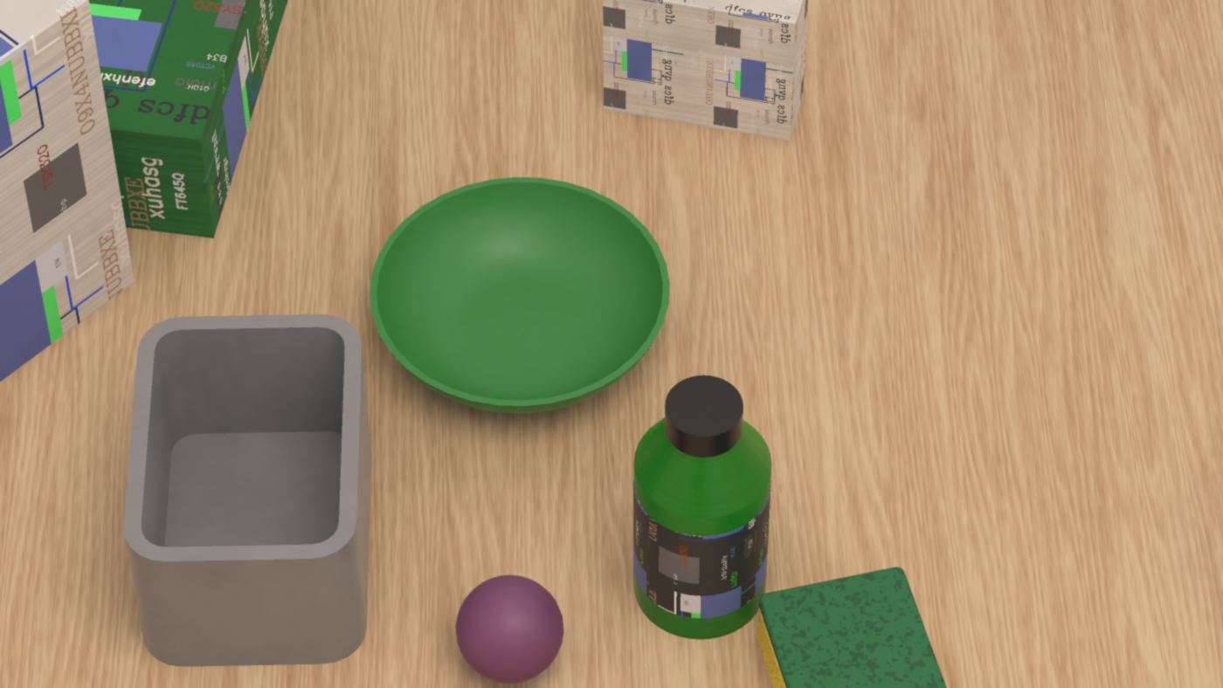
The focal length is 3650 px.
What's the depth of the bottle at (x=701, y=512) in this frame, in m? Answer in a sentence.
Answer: From where the picture was taken, the bottle at (x=701, y=512) is about 1.40 m away.
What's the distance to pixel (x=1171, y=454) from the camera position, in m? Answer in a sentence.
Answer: Measured from the camera, pixel (x=1171, y=454) is 1.52 m away.
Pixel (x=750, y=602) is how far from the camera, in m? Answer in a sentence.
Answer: Seen from the camera, pixel (x=750, y=602) lies at a depth of 1.46 m.
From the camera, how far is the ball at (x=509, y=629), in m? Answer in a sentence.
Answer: Measured from the camera, the ball at (x=509, y=629) is 1.42 m away.
